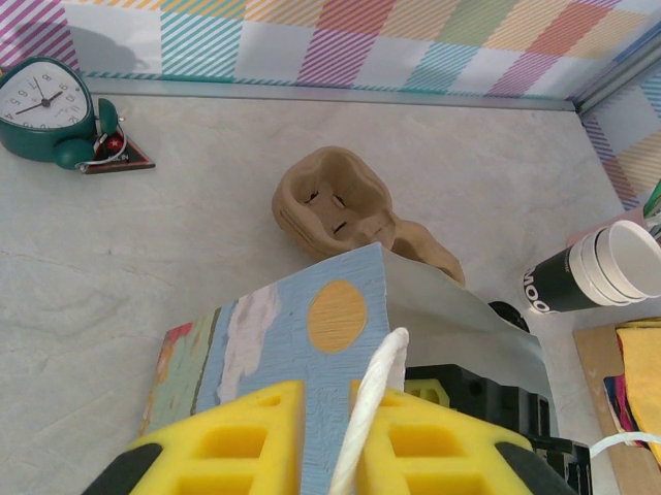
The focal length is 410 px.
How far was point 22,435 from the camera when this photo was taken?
0.319 m

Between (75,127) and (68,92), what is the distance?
3.9 cm

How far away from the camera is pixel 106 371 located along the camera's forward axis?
0.354 metres

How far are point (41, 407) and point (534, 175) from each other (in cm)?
69.8

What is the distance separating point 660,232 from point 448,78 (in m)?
0.361

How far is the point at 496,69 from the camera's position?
0.647 meters

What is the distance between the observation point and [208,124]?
479 mm

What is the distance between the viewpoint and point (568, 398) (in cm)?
51.1

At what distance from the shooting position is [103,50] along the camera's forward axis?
17.46 inches

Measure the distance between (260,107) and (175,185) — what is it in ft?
0.512

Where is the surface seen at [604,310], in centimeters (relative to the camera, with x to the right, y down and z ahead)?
(41.2, 9.1, 59.0)

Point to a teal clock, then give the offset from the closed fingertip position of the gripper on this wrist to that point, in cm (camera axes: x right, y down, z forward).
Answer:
(45,108), offset (-25.8, -16.4, 27.7)

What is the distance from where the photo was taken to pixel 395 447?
0.069 meters

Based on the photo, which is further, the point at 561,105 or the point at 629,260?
the point at 561,105

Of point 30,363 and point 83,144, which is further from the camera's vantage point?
point 83,144

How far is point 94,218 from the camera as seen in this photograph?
39.7cm

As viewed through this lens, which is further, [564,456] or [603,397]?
[603,397]

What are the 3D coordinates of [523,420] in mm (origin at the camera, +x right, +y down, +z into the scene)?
(88, 76, 178)
